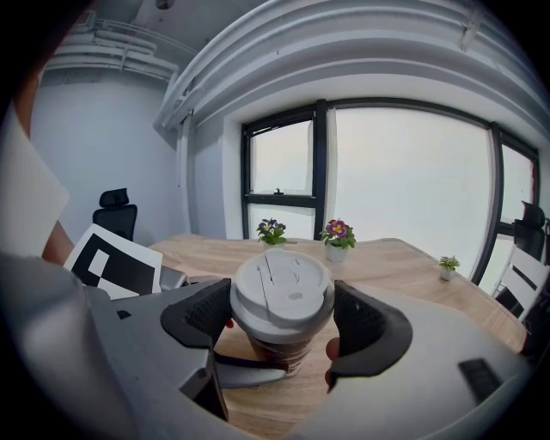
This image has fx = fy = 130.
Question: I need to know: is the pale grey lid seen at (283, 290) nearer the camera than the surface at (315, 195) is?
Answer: yes

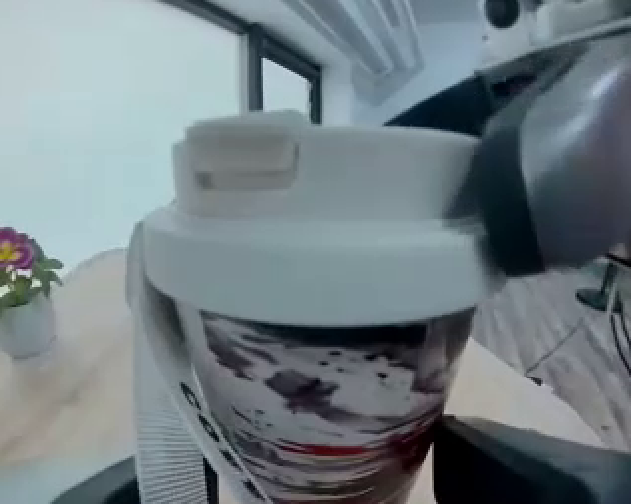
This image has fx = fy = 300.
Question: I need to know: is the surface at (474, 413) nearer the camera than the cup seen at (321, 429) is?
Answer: no

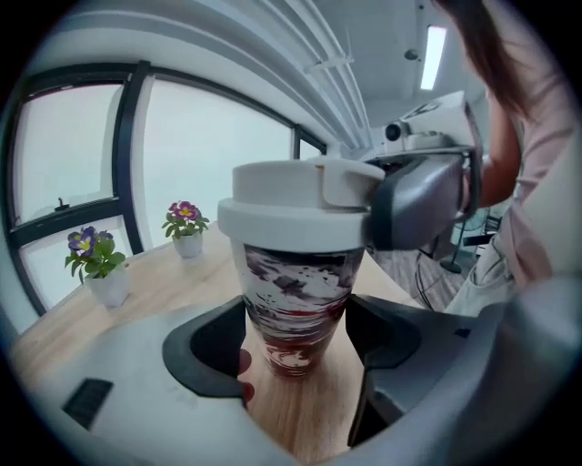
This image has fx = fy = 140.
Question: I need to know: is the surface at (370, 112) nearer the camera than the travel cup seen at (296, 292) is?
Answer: no

